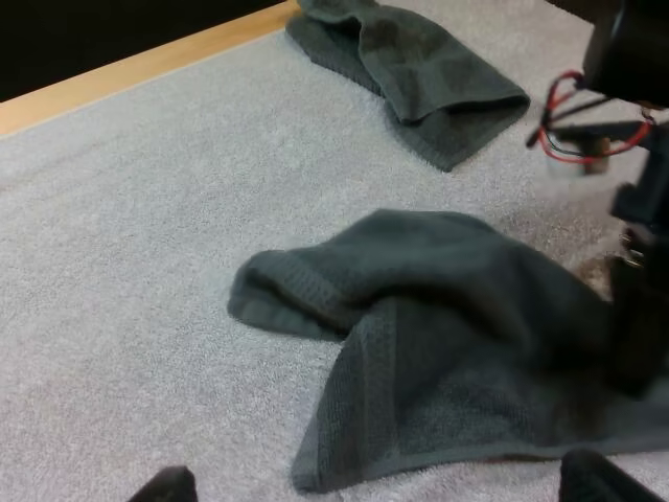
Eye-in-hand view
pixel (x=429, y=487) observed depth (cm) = 36.6
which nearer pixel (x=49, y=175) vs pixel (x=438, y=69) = pixel (x=49, y=175)
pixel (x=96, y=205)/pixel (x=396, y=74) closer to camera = pixel (x=96, y=205)
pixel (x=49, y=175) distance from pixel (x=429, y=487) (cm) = 34.9
